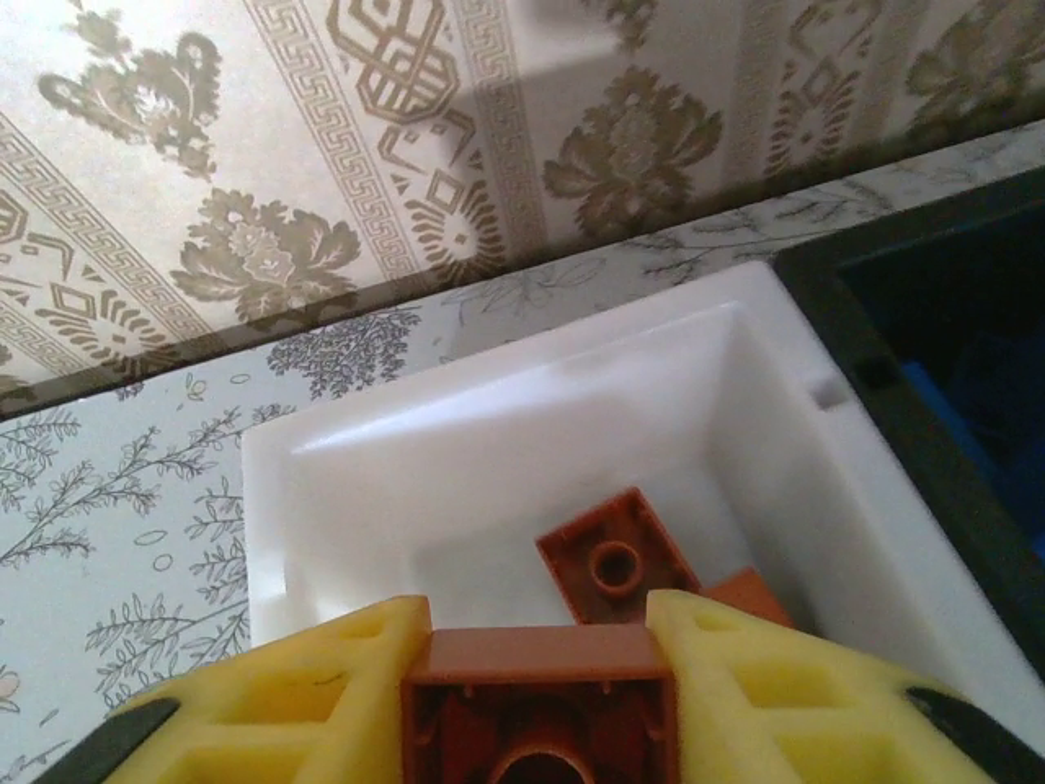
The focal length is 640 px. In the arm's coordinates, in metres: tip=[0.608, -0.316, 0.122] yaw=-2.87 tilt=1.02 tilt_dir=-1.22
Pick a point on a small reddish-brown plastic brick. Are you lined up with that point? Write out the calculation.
Small reddish-brown plastic brick: pixel (539, 717)
Spot straight below the gripper: (540, 625)
Gap right in the picture ≈ 0.001 m
Gap up in the picture ≈ -0.013 m
Picture right, in the arm's axes = (cos(yaw), sin(yaw)) = (cos(-2.87), sin(-2.87)) = (-0.963, -0.268)
Picture up, in the arm's axes = (-sin(yaw), cos(yaw)) = (0.268, -0.963)
Move = gap right · picture right + gap up · picture up = 0.001 · (-0.963, -0.268) + (-0.013) · (0.268, -0.963) = (-0.004, 0.012) m
New position = tip + move = (0.608, -0.316) + (-0.004, 0.012) = (0.604, -0.304) m
Distance to move = √((-0.004)² + 0.012²) = 0.013 m
Lined up (within 0.02 m)? 0.013 < 0.02, so yes
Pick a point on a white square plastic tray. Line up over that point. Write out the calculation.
White square plastic tray: pixel (490, 440)
Spot straight below the gripper: (540, 625)
Gap right in the picture ≈ -0.014 m
Gap up in the picture ≈ 0.049 m
Picture right, in the arm's axes = (cos(yaw), sin(yaw)) = (cos(-2.87), sin(-2.87)) = (-0.963, -0.268)
Picture up, in the arm's axes = (-sin(yaw), cos(yaw)) = (0.268, -0.963)
Move = gap right · picture right + gap up · picture up = -0.014 · (-0.963, -0.268) + 0.049 · (0.268, -0.963) = (0.027, -0.043) m
New position = tip + move = (0.608, -0.316) + (0.027, -0.043) = (0.635, -0.359) m
Distance to move = √(0.027² + (-0.043)²) = 0.051 m
Lined up already (within 0.02 m)? 0.051 ≥ 0.02, so no
